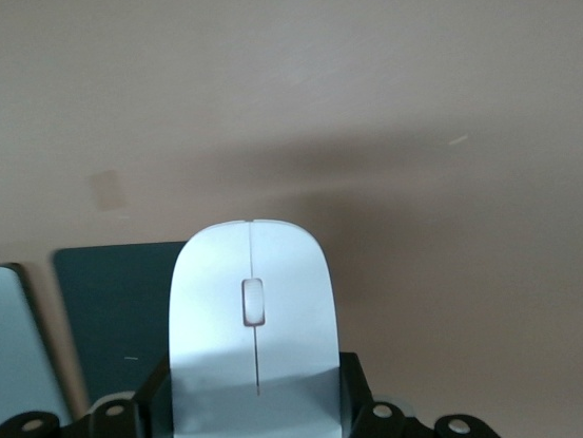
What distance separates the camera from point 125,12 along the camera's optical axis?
0.277 meters

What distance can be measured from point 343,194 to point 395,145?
5.1 cm

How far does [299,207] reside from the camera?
306mm

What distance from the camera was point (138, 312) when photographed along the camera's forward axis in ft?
1.108

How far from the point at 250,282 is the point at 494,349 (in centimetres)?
27.0

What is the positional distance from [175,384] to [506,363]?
292mm

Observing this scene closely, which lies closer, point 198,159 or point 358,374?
point 358,374

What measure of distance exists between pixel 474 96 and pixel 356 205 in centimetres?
10.9

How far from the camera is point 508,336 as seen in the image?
0.324 meters

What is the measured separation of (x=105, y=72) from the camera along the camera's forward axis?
0.948ft

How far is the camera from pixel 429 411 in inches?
13.63

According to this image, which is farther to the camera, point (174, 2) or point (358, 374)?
point (174, 2)

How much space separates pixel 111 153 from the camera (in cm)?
30.5

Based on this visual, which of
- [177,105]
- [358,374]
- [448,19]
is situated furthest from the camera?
[177,105]

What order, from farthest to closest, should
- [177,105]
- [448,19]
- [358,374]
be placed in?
[177,105]
[448,19]
[358,374]

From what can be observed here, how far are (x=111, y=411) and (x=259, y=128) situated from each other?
21.8cm

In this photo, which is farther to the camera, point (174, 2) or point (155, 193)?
point (155, 193)

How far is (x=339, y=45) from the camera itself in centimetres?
27.5

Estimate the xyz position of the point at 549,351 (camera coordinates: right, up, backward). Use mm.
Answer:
(205, -106, -325)

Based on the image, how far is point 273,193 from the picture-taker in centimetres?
30.5

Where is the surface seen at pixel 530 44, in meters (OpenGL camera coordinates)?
(0.157, 0.114, -0.268)

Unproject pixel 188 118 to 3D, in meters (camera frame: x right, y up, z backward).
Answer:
(-0.075, 0.073, -0.294)

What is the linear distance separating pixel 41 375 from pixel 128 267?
0.131 m
